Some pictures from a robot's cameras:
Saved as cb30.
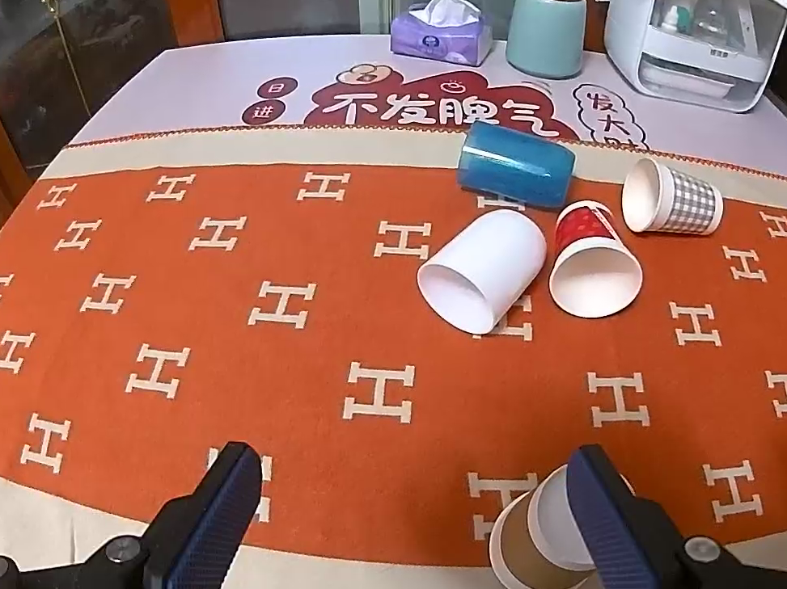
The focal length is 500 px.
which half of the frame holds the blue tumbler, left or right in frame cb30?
right
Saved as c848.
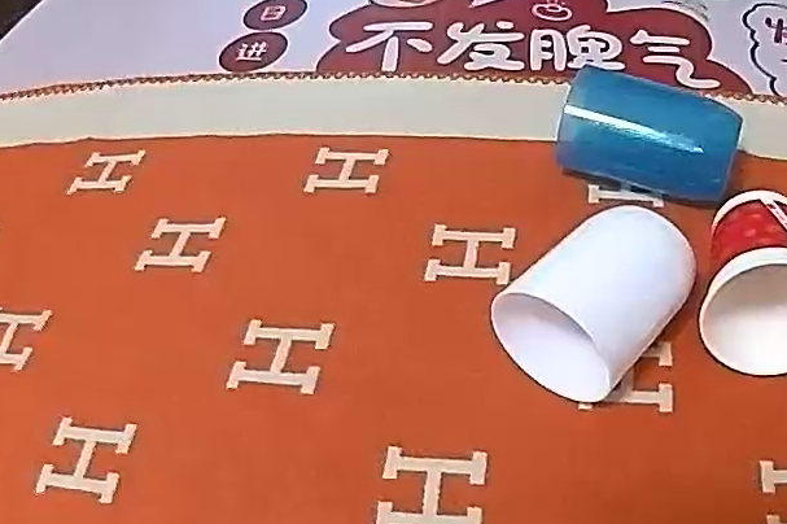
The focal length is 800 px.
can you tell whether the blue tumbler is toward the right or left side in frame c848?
right
